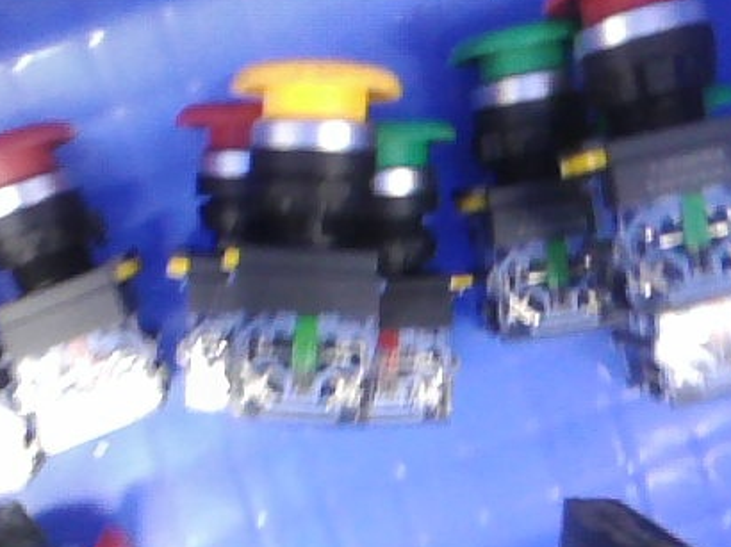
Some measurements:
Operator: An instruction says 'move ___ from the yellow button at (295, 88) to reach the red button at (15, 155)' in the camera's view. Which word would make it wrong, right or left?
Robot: right
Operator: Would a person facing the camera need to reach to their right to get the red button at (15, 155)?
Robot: yes
